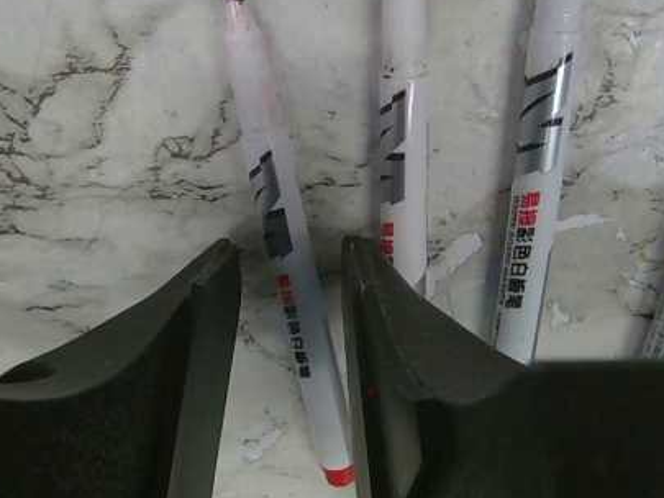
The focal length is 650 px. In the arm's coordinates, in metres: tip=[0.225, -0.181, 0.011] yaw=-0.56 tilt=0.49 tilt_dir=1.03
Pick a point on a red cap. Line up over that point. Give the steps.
Red cap: pixel (341, 477)
Spot straight below the gripper: (289, 250)
Offset right in the picture ≈ 0.012 m
Offset up in the picture ≈ -0.067 m
Picture right, in the arm's axes = (cos(yaw), sin(yaw)) = (cos(-0.56), sin(-0.56)) = (0.847, -0.531)
Picture up, in the arm's axes = (-sin(yaw), cos(yaw)) = (0.531, 0.847)
Move = offset right * picture right + offset up * picture up = 0.012 * (0.847, -0.531) + (-0.067) * (0.531, 0.847) = (-0.025, -0.063) m
Goal = tip + move = (0.225, -0.181) + (-0.025, -0.063) = (0.200, -0.244) m
Length of the move = sqrt((-0.025)^2 + (-0.063)^2) = 0.068 m
Lined up before the move (within 0.02 m)? 0.068 >= 0.02, so no
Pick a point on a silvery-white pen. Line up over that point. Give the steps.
Silvery-white pen: pixel (553, 43)
Spot straight below the gripper: (289, 250)
Offset right in the picture ≈ 0.052 m
Offset up in the picture ≈ 0.049 m
Picture right, in the arm's axes = (cos(yaw), sin(yaw)) = (cos(-0.56), sin(-0.56)) = (0.847, -0.531)
Picture up, in the arm's axes = (-sin(yaw), cos(yaw)) = (0.531, 0.847)
Move = offset right * picture right + offset up * picture up = 0.052 * (0.847, -0.531) + 0.049 * (0.531, 0.847) = (0.070, 0.014) m
Goal = tip + move = (0.225, -0.181) + (0.070, 0.014) = (0.295, -0.167) m
Length of the move = sqrt(0.070^2 + 0.014^2) = 0.071 m
Lined up before the move (within 0.02 m)? 0.071 >= 0.02, so no
